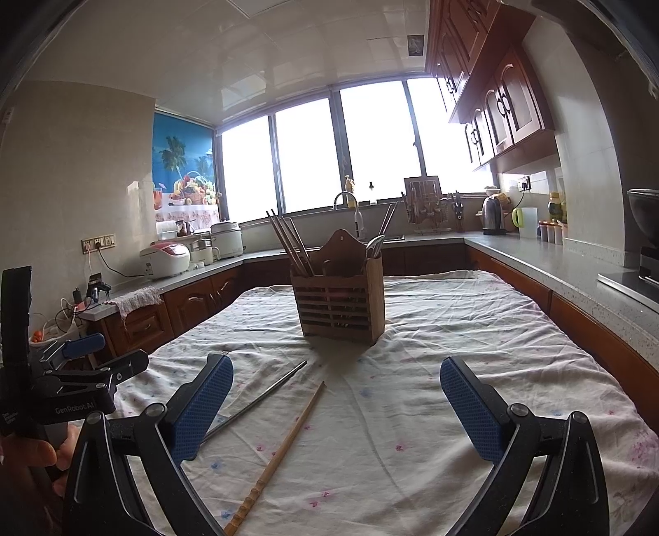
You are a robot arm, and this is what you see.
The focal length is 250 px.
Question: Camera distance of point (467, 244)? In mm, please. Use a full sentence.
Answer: Point (467, 244) has a depth from the camera of 1206 mm.

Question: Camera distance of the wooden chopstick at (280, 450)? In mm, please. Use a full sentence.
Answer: The wooden chopstick at (280, 450) has a depth from the camera of 202 mm.

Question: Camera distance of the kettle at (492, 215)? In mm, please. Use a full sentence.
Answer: The kettle at (492, 215) has a depth from the camera of 1238 mm.

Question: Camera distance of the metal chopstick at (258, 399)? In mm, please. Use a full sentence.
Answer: The metal chopstick at (258, 399) has a depth from the camera of 287 mm.

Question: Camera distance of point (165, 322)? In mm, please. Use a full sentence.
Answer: Point (165, 322) has a depth from the camera of 1039 mm.

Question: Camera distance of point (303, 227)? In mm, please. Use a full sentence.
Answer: Point (303, 227) has a depth from the camera of 2143 mm.

